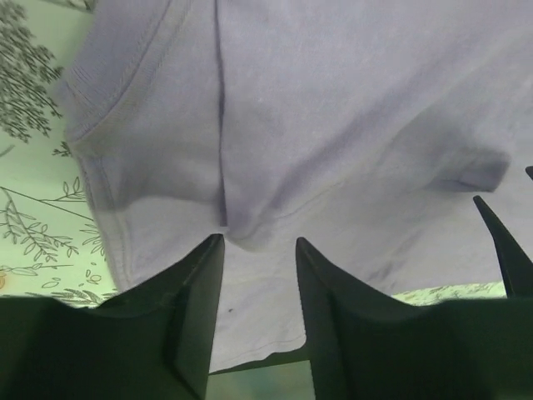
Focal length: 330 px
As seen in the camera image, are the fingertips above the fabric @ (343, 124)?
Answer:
No
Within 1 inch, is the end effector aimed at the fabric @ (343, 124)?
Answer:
No
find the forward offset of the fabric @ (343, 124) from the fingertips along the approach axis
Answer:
5.1 centimetres
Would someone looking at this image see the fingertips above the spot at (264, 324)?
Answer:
Yes
